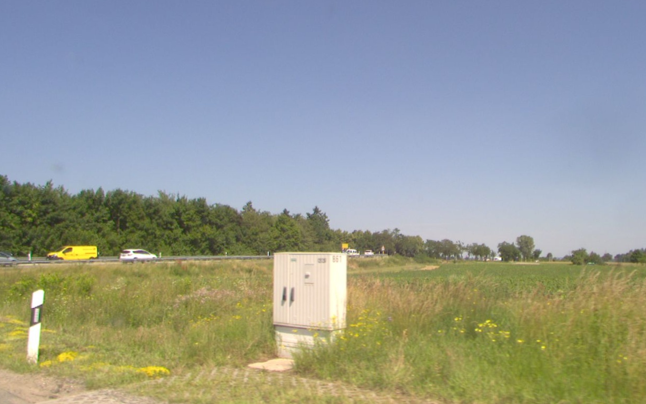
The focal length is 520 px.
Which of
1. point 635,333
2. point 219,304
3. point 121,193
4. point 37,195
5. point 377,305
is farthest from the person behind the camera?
point 121,193

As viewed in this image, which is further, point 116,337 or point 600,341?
point 116,337

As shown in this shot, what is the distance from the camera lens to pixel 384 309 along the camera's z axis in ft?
28.1

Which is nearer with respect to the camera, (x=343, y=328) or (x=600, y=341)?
(x=600, y=341)

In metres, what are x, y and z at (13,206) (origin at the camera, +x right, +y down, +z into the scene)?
(-38.05, 0.70, 68.94)

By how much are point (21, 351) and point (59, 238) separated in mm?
67642

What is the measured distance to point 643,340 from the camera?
17.9ft

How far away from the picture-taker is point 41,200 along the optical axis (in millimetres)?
68691

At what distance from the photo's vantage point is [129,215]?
80100mm

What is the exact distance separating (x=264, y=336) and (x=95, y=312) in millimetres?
5397

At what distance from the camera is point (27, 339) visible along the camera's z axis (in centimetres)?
898

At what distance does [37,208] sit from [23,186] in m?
3.29

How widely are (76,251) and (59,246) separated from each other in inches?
274

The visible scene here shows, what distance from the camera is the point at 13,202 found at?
226 feet

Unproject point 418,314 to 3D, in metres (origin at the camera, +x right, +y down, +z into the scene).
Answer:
(1.51, 1.70, 7.96)

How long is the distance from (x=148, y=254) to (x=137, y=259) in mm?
3795

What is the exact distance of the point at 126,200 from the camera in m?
80.6

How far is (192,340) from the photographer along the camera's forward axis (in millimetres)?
7980

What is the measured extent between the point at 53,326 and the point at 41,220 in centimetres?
6494

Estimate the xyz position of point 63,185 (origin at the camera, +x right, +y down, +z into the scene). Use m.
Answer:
(-35.31, -2.04, 75.83)

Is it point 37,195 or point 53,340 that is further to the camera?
point 37,195

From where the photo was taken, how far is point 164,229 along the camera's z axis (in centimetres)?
8254

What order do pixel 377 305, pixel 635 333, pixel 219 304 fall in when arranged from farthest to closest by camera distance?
1. pixel 219 304
2. pixel 377 305
3. pixel 635 333
